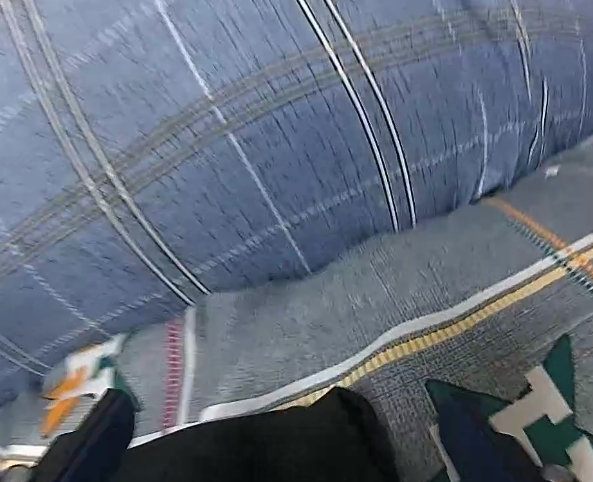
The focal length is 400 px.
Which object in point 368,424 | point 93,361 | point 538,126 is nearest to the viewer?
point 368,424

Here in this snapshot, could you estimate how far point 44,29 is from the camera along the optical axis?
0.18 m

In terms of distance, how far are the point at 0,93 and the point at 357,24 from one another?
21.8 centimetres

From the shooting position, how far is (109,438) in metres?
0.09

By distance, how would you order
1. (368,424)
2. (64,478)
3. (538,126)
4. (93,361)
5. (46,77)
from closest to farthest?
(64,478) < (368,424) < (46,77) < (93,361) < (538,126)

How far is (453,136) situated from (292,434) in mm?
203

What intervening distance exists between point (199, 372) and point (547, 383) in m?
0.17

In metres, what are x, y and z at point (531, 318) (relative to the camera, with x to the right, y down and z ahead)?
(0.107, 0.032, 0.155)

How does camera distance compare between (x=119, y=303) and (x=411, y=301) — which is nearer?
(x=411, y=301)

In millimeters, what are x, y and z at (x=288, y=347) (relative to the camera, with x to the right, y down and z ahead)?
(-4, 52, 189)

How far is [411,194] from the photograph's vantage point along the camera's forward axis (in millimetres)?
255

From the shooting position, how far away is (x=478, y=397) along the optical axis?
0.14 meters

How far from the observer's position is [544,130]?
0.845 feet

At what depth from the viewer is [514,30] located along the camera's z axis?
0.22 meters

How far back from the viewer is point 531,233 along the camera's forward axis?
0.20 meters

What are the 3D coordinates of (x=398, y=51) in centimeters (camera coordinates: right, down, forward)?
(6.1, -11.4, 21.2)

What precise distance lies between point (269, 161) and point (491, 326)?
0.14m

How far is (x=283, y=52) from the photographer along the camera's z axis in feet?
0.67

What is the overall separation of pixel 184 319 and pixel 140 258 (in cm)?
4.7

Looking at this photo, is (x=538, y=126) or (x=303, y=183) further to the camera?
(x=538, y=126)

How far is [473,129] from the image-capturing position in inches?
9.50

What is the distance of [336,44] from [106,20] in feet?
0.43

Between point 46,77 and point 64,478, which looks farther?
point 46,77
